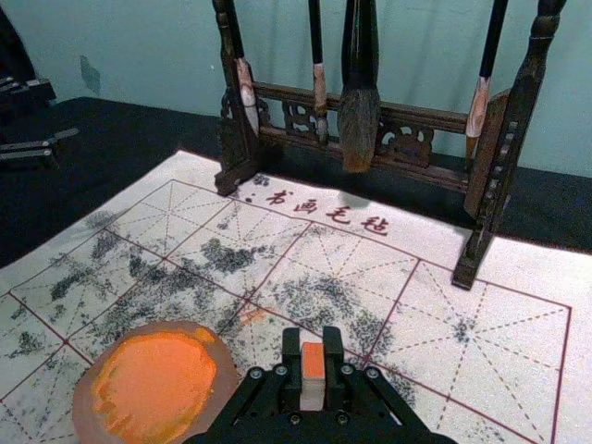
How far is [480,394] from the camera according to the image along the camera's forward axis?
20.6 centimetres

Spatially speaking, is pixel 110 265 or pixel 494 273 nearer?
pixel 494 273

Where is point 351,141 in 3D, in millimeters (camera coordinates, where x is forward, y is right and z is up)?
(274, 43, 61)

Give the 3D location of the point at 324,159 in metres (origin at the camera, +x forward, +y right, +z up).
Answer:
(0.418, 0.035, 0.072)

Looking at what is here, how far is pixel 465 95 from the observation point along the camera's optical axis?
0.35 meters

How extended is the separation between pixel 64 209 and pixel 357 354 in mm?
371

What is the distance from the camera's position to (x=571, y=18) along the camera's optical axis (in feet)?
0.92

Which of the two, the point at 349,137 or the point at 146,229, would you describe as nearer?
the point at 349,137

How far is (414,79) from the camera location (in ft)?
1.22

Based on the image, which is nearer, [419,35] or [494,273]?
[494,273]

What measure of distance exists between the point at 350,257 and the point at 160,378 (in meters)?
0.16

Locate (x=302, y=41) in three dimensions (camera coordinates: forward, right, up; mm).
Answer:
(419, 9, 209)

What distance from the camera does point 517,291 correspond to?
0.829 ft

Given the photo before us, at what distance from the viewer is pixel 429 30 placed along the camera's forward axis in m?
0.34

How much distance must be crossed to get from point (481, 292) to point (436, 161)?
178 millimetres

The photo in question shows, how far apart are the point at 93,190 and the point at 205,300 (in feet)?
0.84

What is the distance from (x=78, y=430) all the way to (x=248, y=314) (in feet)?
0.40

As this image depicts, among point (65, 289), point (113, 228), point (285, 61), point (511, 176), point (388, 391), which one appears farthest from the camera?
point (285, 61)

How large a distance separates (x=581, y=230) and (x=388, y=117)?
17.8 centimetres

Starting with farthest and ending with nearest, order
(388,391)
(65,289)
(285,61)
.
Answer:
(285,61)
(65,289)
(388,391)

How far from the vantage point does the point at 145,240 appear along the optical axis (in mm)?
355

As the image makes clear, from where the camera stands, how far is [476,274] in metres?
0.26

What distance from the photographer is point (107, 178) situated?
0.46 metres
